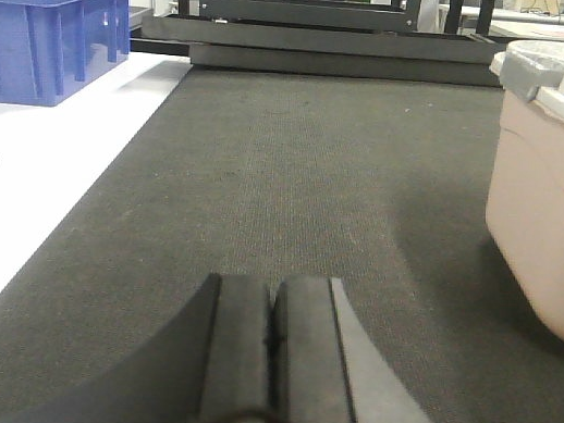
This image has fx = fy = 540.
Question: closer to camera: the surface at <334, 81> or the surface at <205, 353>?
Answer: surface at <205, 353>

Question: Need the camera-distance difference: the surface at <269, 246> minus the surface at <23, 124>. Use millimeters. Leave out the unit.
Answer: -282

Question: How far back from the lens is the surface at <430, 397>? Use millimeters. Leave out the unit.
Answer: 293

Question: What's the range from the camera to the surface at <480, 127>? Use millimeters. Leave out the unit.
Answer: 767

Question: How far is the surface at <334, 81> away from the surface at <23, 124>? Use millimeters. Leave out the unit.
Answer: 547

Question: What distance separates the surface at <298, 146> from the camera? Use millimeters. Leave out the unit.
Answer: 656

